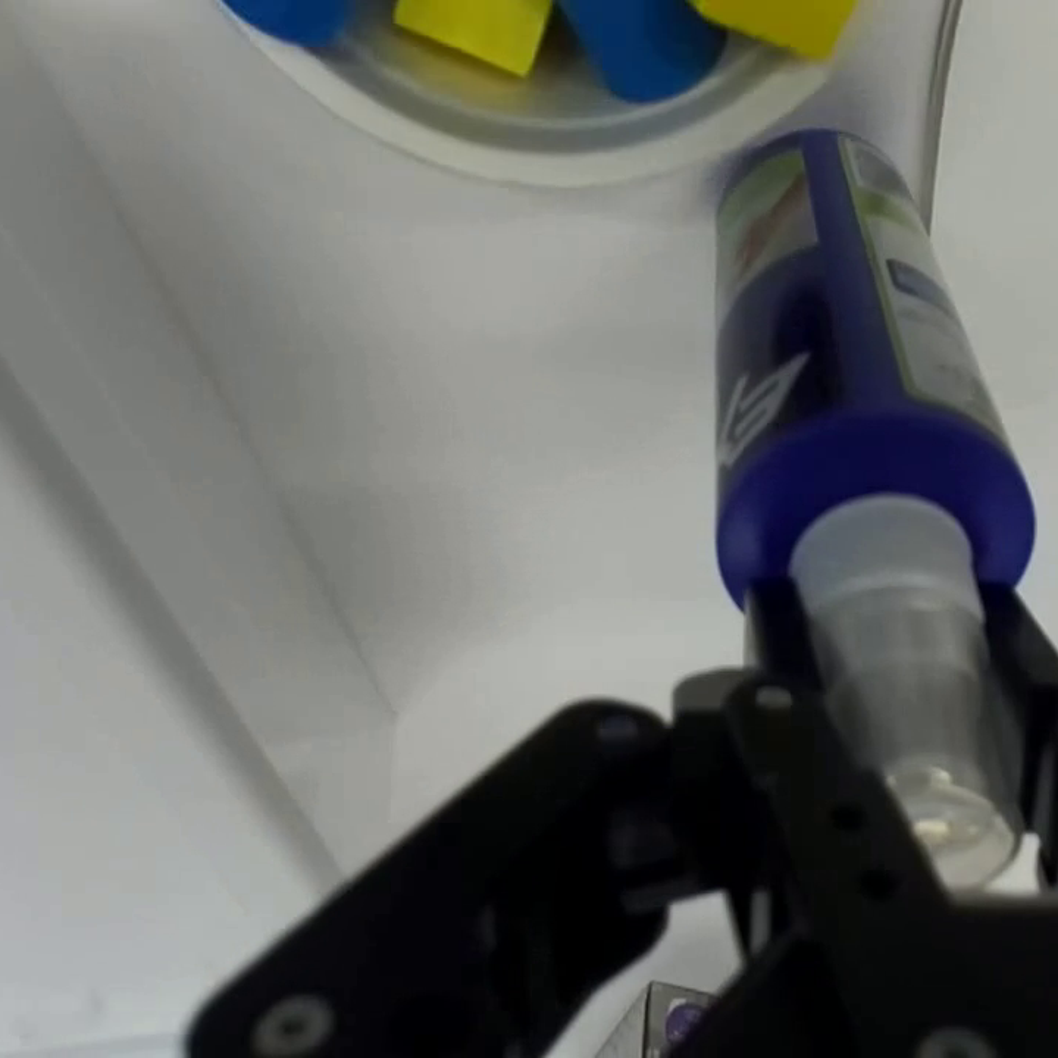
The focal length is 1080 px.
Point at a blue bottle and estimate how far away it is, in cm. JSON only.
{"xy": [872, 482], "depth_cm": 16.2}
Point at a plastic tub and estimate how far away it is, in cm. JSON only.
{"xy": [519, 130], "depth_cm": 26.7}
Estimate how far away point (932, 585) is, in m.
0.150
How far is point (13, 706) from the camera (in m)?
0.246
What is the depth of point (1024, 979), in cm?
8.6
